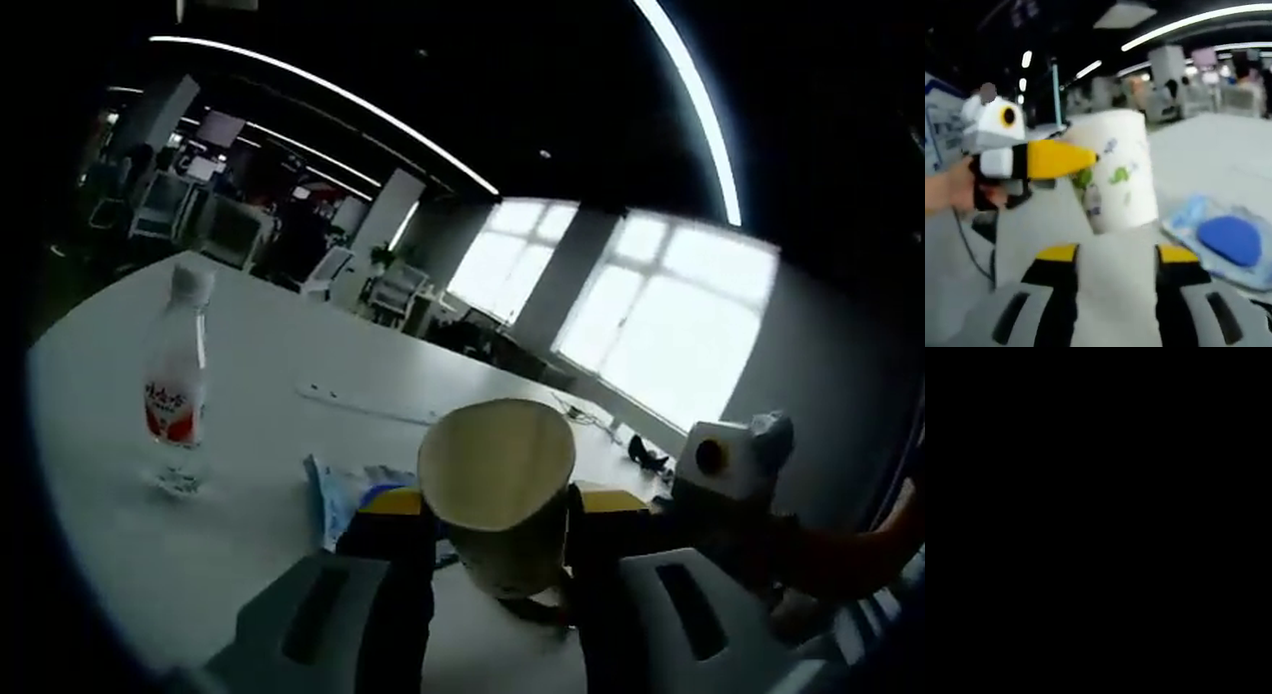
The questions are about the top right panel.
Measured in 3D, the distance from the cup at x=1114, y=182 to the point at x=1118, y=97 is 501 centimetres.
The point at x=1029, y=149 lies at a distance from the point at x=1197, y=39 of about 562 centimetres.
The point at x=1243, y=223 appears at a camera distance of 18 centimetres.
